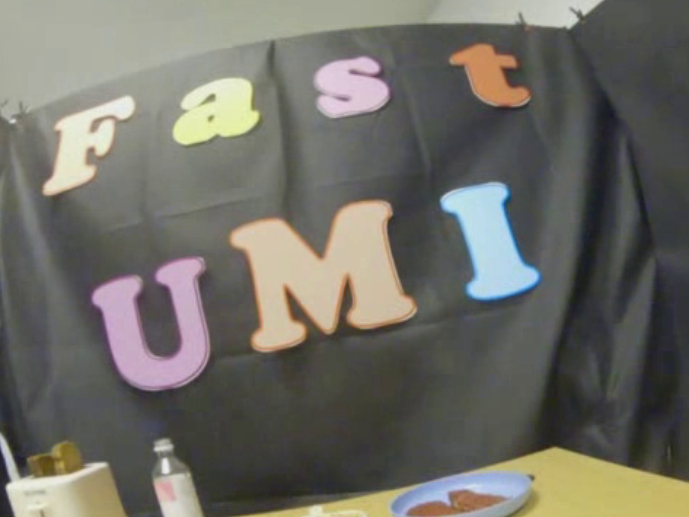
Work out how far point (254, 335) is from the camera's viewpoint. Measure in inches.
40.1 in
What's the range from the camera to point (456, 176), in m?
1.112 m
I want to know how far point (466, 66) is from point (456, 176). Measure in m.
0.439 m
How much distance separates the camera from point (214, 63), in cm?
129.7 cm
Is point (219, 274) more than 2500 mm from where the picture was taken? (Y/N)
N
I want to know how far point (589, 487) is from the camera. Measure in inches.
21.0 in
